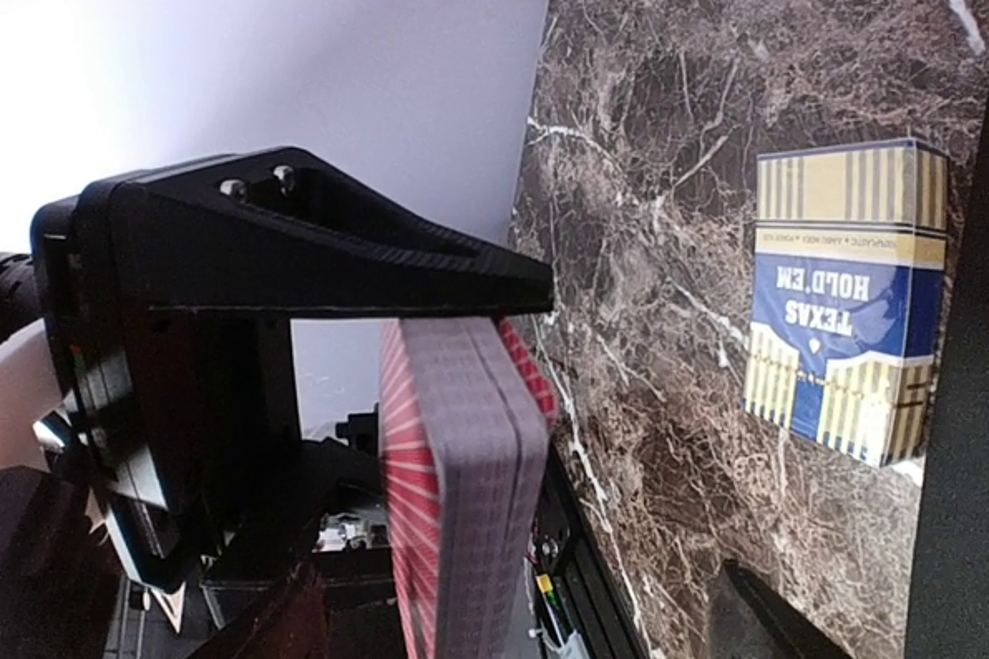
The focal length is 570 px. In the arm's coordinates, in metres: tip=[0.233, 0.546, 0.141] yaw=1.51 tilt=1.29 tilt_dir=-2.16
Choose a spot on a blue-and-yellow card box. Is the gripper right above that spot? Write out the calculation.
Blue-and-yellow card box: pixel (853, 214)
Where the gripper would land: (517, 603)
Error right in the image ≈ -0.009 m (measured in the arm's xy plane; from this camera angle, the point appears right of the landing spot)
Error up in the image ≈ 0.083 m
Image right, in the arm's axes = (cos(yaw), sin(yaw)) = (cos(1.51), sin(1.51)) = (0.061, 0.998)
Image up, in the arm's axes = (-sin(yaw), cos(yaw)) = (-0.998, 0.061)
Move = error right × image right + error up × image up = -0.009 × (0.061, 0.998) + 0.083 × (-0.998, 0.061) = (-0.083, -0.004) m
Goal = tip + move = (0.233, 0.546) + (-0.083, -0.004) = (0.150, 0.542) m
Distance to move = √((-0.083)² + (-0.004)²) = 0.083 m
Lined up (within 0.02 m)? 0.083 ≥ 0.02, so no
